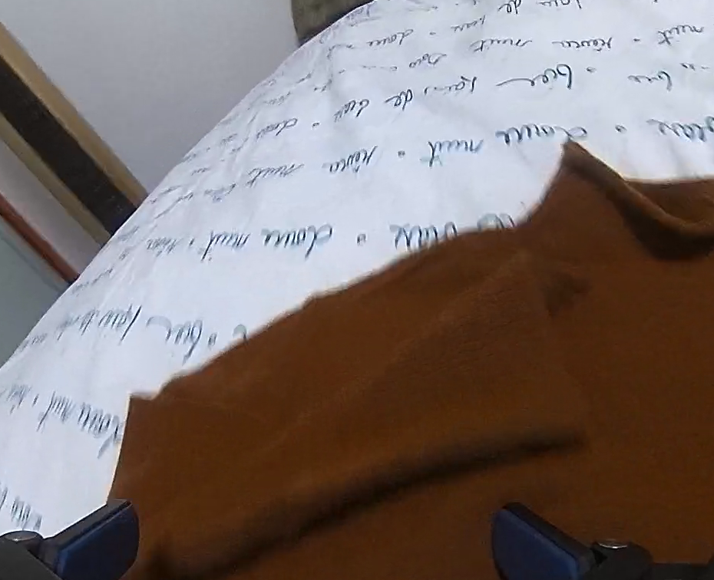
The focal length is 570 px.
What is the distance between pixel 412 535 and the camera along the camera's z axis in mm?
153

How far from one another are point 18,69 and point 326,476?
0.933 meters

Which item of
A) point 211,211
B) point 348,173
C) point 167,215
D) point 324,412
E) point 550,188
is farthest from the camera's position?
point 167,215

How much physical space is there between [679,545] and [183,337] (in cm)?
26.0

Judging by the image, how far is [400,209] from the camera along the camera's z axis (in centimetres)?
29.1

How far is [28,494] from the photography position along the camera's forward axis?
0.876 ft

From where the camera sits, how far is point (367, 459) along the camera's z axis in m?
0.174

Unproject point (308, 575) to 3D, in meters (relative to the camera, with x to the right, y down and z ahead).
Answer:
(-0.014, 0.086, 0.157)

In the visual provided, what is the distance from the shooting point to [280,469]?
0.614 feet

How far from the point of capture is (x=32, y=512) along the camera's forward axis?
256mm

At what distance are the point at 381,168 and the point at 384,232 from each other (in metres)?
0.059

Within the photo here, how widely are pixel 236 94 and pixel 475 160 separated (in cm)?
91.8

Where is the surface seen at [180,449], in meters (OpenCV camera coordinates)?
(-0.075, 0.067, 0.230)

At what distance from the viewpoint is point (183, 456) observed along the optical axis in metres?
0.226

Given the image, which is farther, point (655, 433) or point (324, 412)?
point (324, 412)

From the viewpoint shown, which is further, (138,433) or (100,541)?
(138,433)

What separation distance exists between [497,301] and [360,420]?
66 millimetres

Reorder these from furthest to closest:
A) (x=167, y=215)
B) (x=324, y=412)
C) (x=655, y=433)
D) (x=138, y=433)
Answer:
1. (x=167, y=215)
2. (x=138, y=433)
3. (x=324, y=412)
4. (x=655, y=433)

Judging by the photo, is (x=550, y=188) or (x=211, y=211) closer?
(x=550, y=188)

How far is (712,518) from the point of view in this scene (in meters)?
0.119

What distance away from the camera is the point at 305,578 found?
15.7 centimetres

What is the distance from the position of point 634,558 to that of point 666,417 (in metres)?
0.080

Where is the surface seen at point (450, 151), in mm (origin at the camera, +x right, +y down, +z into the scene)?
(51, -77, 307)
